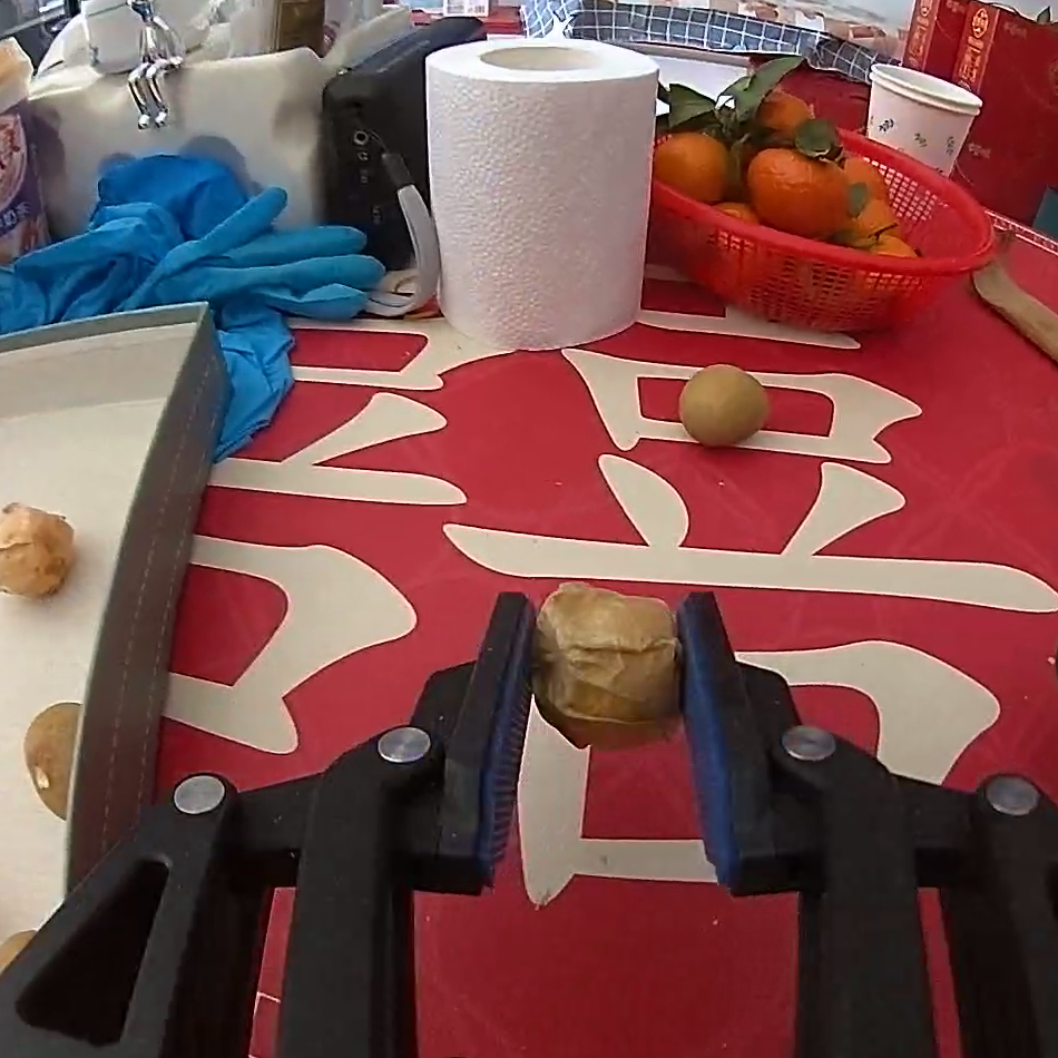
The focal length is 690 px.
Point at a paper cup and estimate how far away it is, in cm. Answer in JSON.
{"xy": [921, 113], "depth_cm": 32.5}
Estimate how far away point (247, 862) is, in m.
0.062
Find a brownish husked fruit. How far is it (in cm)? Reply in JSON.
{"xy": [606, 681], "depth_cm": 10.3}
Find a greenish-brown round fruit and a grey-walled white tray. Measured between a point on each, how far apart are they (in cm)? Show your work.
Greenish-brown round fruit: at (723, 404), depth ~ 20.0 cm
Grey-walled white tray: at (164, 486), depth ~ 14.9 cm
Difference in the image plane ~ 14.9 cm
Depth difference = 20.0 - 14.9 = 5.1 cm
Distance = sqrt(difference in the image plane**2 + depth difference**2) = sqrt(14.9**2 + 5.1**2) = 15.7 cm
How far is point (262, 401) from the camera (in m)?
0.206
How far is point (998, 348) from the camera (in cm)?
27.8
